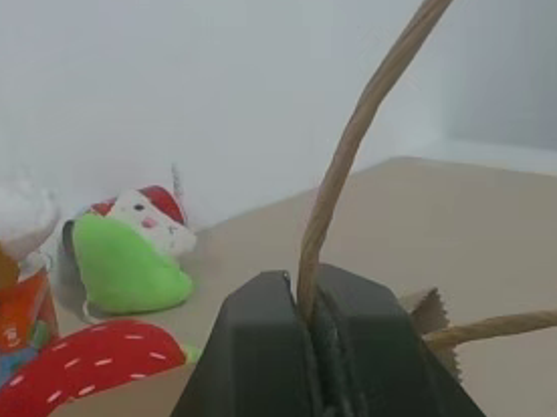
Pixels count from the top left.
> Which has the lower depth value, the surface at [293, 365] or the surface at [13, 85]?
The surface at [293, 365].
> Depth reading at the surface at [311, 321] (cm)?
7.9 cm.
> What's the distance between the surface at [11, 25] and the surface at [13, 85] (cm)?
4.2 cm.
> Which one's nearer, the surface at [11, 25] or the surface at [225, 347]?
The surface at [225, 347].
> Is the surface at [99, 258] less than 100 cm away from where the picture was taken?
Yes.
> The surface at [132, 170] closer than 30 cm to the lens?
No.
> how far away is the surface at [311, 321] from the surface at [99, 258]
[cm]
45.8 cm.
